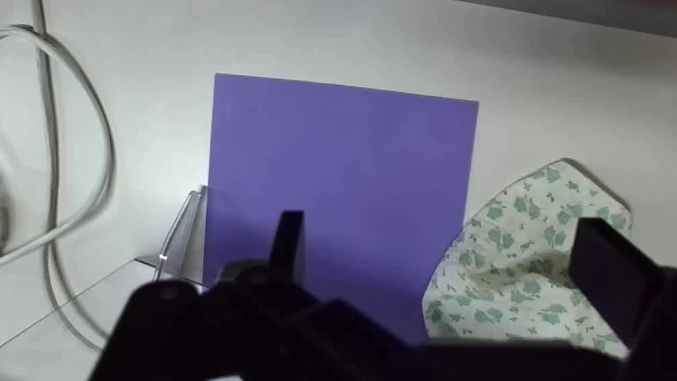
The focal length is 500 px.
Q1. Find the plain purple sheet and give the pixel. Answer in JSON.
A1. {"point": [337, 160]}

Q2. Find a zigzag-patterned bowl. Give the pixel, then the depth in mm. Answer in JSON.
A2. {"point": null, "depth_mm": null}

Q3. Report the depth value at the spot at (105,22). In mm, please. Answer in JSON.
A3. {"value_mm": 487}

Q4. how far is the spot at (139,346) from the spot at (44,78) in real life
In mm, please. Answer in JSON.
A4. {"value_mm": 504}

